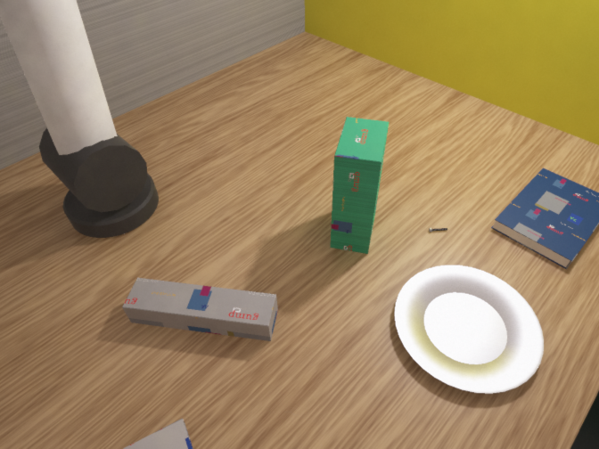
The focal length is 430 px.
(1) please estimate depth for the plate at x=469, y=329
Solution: 21.3in.
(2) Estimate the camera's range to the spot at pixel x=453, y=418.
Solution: 18.6in.
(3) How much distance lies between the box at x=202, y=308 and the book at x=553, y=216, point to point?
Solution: 21.1in.
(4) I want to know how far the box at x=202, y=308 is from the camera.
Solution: 21.0in.
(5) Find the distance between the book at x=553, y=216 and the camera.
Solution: 25.6in.
